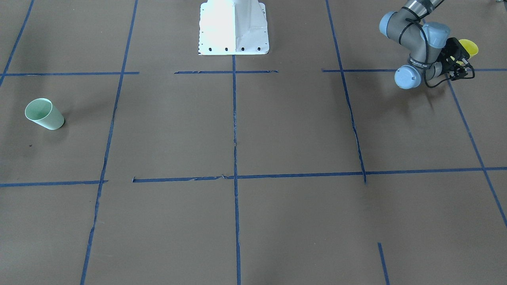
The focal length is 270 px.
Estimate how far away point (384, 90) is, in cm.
99.5
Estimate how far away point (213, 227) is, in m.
0.77
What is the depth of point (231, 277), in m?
0.72
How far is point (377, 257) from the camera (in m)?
0.76
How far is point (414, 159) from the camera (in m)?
0.89
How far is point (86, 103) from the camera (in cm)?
92.0
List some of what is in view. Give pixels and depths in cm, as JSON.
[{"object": "green cup", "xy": [42, 111], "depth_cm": 85.3}, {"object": "white pedestal column", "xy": [227, 27], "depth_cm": 99.5}]
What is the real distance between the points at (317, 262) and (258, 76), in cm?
64.0
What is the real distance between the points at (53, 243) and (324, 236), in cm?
74.4
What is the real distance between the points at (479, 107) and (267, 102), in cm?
76.4
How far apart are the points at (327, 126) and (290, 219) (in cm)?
33.8
